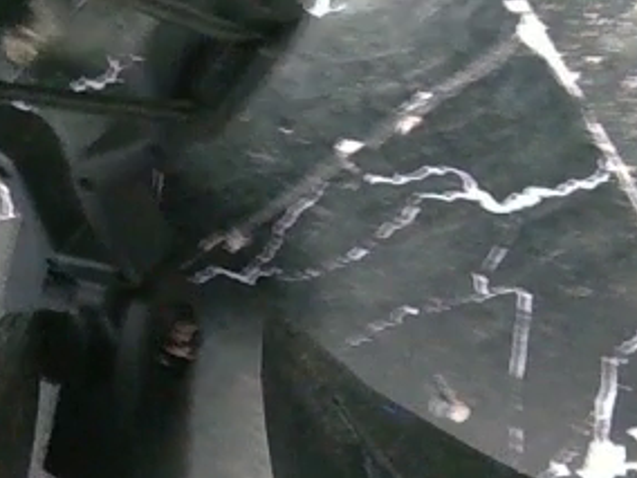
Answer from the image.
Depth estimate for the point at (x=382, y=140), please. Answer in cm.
The point at (x=382, y=140) sits about 15.7 centimetres away.
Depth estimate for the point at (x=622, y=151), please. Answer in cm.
The point at (x=622, y=151) sits about 16.9 centimetres away.
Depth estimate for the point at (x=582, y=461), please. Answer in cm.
The point at (x=582, y=461) sits about 18.2 centimetres away.
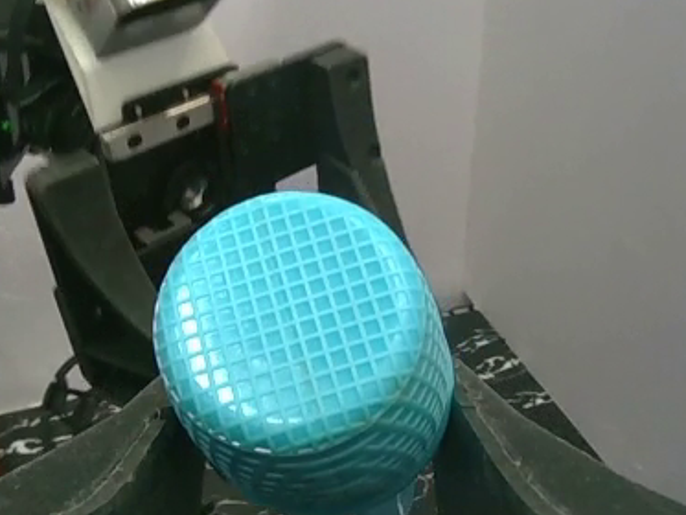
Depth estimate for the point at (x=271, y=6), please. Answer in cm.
The point at (x=271, y=6) sits about 73.7 centimetres away.
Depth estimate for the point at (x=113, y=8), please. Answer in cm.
The point at (x=113, y=8) sits about 21.4 centimetres away.
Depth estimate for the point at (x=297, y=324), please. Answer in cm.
The point at (x=297, y=324) sits about 10.1 centimetres away.
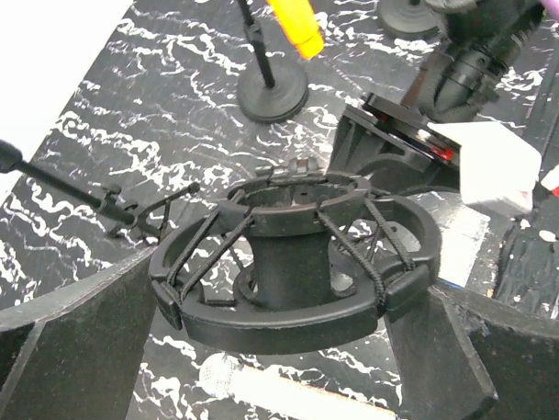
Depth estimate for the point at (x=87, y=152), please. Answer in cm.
The point at (x=87, y=152) sits about 59.8 centimetres away.
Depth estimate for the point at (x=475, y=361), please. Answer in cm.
The point at (x=475, y=361) sits about 7.8 centimetres away.
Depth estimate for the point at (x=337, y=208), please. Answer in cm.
The point at (x=337, y=208) sits about 11.0 centimetres away.
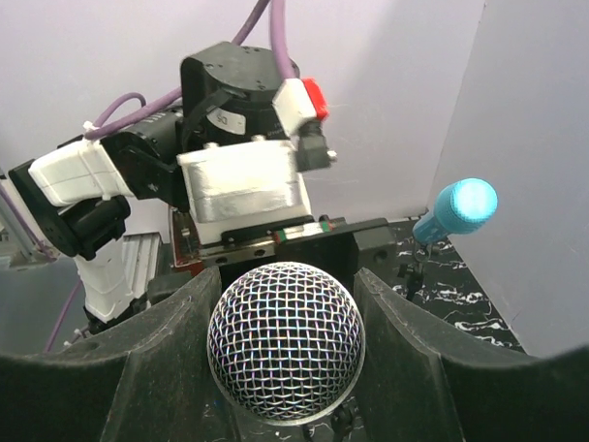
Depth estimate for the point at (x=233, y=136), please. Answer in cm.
The point at (x=233, y=136) sits about 22.6 centimetres away.
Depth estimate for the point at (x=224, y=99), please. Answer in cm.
The point at (x=224, y=99) sits about 21.3 centimetres away.
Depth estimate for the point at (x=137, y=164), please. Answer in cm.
The point at (x=137, y=164) sits about 28.0 centimetres away.
